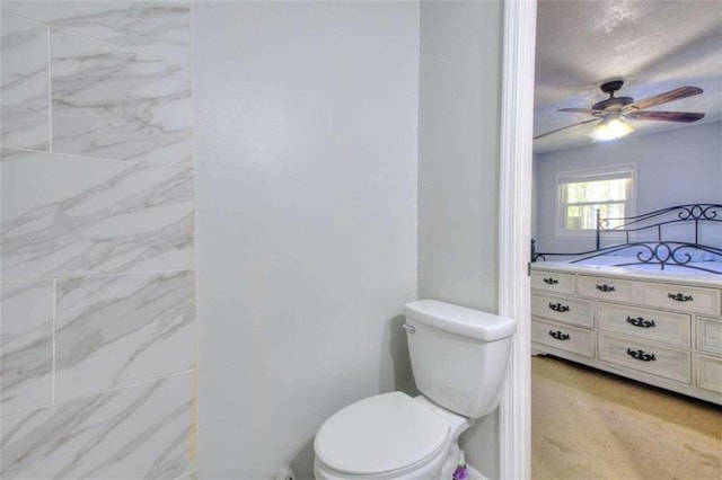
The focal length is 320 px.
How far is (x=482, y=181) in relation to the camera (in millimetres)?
1247

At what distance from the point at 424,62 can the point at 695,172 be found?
12.0 feet

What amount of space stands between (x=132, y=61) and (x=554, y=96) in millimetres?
3132

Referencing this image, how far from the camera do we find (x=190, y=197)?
1.07 metres

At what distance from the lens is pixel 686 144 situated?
343 centimetres

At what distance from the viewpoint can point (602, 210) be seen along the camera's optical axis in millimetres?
4133

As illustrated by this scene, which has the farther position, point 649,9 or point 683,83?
point 683,83

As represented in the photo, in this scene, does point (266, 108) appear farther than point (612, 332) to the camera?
No

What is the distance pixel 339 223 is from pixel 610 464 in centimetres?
171

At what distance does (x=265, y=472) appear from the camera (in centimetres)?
121

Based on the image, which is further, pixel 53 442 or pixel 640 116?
pixel 640 116

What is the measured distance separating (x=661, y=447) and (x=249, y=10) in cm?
274

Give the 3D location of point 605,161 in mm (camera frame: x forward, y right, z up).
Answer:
(4066, 3088, 991)

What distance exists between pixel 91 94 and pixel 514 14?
138cm

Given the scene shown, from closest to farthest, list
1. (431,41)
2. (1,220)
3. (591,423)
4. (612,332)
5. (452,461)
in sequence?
(1,220)
(452,461)
(431,41)
(591,423)
(612,332)

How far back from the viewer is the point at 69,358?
0.92m

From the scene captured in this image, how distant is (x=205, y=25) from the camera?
1080 millimetres

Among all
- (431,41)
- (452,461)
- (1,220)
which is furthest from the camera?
(431,41)

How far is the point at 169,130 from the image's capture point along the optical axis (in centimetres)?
104

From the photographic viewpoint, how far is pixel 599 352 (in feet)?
8.08

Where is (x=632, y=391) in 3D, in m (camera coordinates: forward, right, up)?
(2.24, 1.89, -1.06)

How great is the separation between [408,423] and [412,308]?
16.4 inches

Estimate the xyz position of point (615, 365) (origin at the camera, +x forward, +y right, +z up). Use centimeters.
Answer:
(239, 189, -93)
